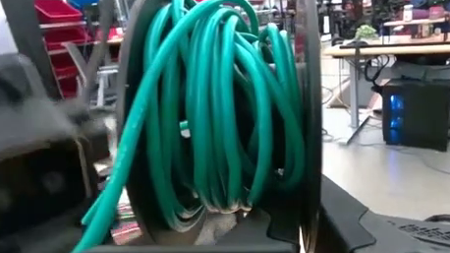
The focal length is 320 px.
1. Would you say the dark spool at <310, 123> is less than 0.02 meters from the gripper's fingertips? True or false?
false
